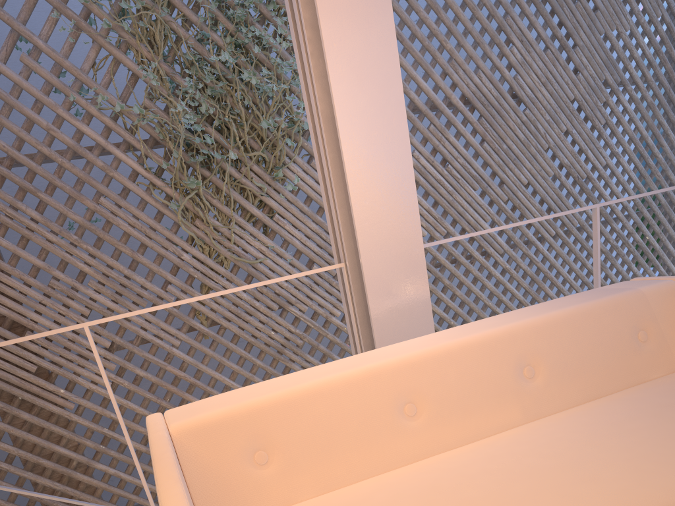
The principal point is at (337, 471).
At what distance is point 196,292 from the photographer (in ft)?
8.16

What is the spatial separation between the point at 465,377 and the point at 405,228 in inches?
18.5

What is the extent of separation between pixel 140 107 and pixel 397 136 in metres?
1.65

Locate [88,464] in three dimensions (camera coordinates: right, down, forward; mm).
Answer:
(-1138, -31, 2474)

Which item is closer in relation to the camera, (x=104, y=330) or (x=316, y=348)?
(x=104, y=330)

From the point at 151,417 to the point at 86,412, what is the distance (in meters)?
3.35

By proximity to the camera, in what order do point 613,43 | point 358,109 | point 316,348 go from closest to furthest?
point 358,109 → point 316,348 → point 613,43

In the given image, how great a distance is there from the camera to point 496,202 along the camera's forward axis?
3.09 meters

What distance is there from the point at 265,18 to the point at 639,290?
2.30 m

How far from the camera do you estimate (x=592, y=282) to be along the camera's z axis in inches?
145

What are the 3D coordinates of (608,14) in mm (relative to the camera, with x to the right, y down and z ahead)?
(1547, -2603, 3093)

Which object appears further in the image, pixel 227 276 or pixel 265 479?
pixel 227 276

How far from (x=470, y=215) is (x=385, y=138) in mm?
2207

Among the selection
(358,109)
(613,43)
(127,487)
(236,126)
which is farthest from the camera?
(127,487)

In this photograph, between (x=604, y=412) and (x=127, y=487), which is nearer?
(x=604, y=412)

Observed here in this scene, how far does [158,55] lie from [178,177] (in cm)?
45

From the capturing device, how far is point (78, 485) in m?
2.56

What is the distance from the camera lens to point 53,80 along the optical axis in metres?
2.06

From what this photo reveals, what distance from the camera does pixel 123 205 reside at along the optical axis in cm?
227

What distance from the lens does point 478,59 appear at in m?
2.81

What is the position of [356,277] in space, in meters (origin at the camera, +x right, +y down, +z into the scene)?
(0.04, -0.44, 1.22)

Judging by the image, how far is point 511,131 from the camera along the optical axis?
3.01m

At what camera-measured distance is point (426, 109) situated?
2.75 metres
